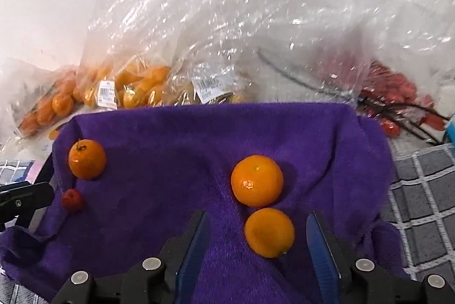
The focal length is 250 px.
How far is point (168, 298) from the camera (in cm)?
6.4
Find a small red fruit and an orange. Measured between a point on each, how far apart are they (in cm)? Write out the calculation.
Small red fruit: pixel (71, 198), depth ~ 18.9 cm
Orange: pixel (256, 178), depth ~ 18.2 cm
Offset across the image ~ 18.0 cm
Depth offset = 18.9 - 18.2 = 0.7 cm
Straight-line distance = sqrt(offset across the image**2 + depth offset**2) = sqrt(18.0**2 + 0.7**2) = 18.0 cm
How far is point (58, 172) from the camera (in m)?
0.209
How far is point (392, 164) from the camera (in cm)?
18.4
